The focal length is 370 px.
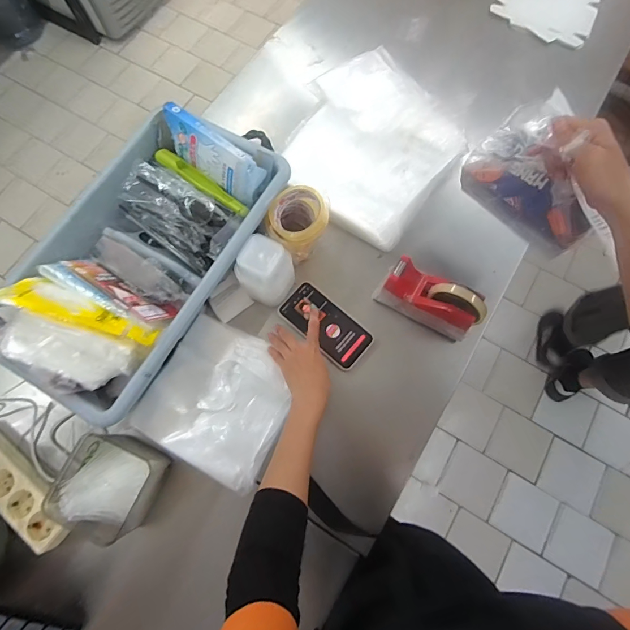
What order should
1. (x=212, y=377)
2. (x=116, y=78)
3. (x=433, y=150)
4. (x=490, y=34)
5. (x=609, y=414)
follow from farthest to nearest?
1. (x=116, y=78)
2. (x=609, y=414)
3. (x=490, y=34)
4. (x=433, y=150)
5. (x=212, y=377)

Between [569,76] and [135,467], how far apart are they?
1203 mm

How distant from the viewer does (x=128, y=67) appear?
194.6 centimetres

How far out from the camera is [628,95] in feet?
5.76

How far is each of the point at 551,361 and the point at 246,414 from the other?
1.32m

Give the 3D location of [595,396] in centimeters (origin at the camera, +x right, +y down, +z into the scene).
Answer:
(102.2, 29.6, 135.1)

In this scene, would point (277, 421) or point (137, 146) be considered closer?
point (277, 421)

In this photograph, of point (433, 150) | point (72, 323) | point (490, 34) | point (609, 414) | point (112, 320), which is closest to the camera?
point (72, 323)

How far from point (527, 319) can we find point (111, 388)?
1588 millimetres

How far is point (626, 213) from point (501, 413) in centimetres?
123.8

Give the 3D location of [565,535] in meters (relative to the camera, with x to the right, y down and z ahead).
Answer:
(0.891, 0.787, 1.319)

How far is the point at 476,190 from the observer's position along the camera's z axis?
1.773ft

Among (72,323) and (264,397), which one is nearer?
(72,323)

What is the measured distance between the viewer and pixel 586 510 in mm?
1332

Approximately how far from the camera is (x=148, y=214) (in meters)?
0.67

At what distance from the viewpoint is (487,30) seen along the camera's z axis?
840 mm

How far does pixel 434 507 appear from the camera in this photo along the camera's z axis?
1.34 meters

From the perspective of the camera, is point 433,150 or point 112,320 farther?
point 433,150

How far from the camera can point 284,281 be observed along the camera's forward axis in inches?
23.85

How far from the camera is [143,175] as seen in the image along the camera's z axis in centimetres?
62.4

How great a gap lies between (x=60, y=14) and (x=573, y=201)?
9.189 feet

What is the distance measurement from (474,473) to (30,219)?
2.14m

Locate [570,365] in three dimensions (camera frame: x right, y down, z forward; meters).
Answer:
(0.953, 0.186, 1.380)
